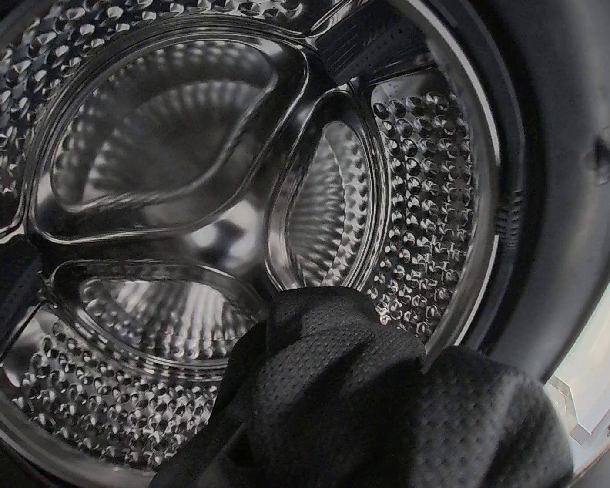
Operator: Give me the depth of the spot at pixel <271, 187>. Measure in inches. No need to be exact. Number only.
Robot: 10
Operator: quick q: the spot at pixel <259, 96> farther from cam than the spot at pixel <156, 164>?
Robot: Yes
Operator: I need the actual distance from the spot at pixel <259, 96> to the spot at pixel <242, 294>, not the on-screen one. Measure in inches. No need to be exact. Number only.
Robot: 10
Operator: Camera-to-spot at pixel <152, 78> range (inches)? No need to be exact. Number only.
Robot: 8
Operator: Which sits in front relative to the camera, the spot at pixel <135, 256> or the spot at pixel <242, 294>?
Robot: spot at pixel <135, 256>
Operator: What's the depth to the spot at pixel <109, 235> (inches)? No need to be exact. Number only.
Robot: 8
Operator: what's the real distance the spot at pixel <271, 187> to the spot at pixel <152, 78>
Measure in inches. No need to be exact. Number only.
Robot: 8
